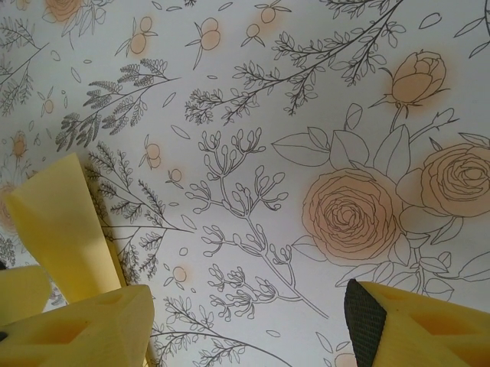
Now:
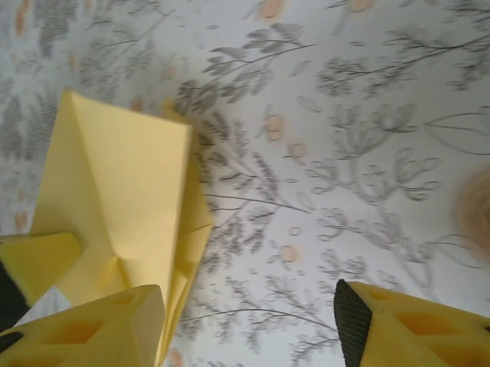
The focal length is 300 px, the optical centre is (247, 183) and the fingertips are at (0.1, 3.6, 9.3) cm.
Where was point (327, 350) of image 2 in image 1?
[224, 360]
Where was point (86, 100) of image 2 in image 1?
out of view
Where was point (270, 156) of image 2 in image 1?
[153, 182]
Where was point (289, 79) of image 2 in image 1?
[160, 110]
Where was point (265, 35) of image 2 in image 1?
[135, 70]
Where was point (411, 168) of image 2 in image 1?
[266, 183]
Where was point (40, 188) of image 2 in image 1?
out of view
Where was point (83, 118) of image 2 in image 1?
out of view
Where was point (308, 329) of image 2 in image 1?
[207, 343]
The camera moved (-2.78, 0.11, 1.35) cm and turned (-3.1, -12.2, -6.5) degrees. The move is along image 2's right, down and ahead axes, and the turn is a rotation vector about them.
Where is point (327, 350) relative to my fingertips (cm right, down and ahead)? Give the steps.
In image 1: (224, 360)
Lens distortion: small
Without the rotation = (224, 360) rotated by (3.1, 12.2, 6.5) degrees = (269, 339)
Disparity in x = 269 − 327 = -58 px
Pixels from centre = 269 − 247 = 22 px
Depth = (focal length × move right − pixels from centre × move ahead) / disparity = (300 × (-2.78) − 22 × 1.35) / (-58) = (-834 − 29.7) / (-58) = -863.7 / (-58) = 14.9 cm
Right of the camera = (x − centre x) × depth / focal length = (327 − 247) × 14.9 / 300 = 4.0 cm
Down from the camera = (y − centre y) × depth / focal length = (350 − 183) × 14.9 / 300 = 8.3 cm
Offset = (right, down, depth) − fingertips = (4.0, 8.3, 14.9) − (0.1, 3.6, 9.3) = (3.9, 4.7, 5.6) cm
Between the fingers? no
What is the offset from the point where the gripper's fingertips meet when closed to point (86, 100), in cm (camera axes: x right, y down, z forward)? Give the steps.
In image 1: out of view, so can't triangulate
Depth ≈ 17.1 cm
Right of the camera = (x − centre x) × depth / focal length = (86 − 247) × 17.1 / 300 = -9.2 cm
Down from the camera = (y − centre y) × depth / focal length = (100 − 183) × 17.1 / 300 = -4.7 cm
Offset = (right, down, depth) − fingertips = (-9.2, -4.7, 17.1) − (0.1, 3.6, 9.3) = (-9.3, -8.3, 7.8) cm
Between the fingers? no
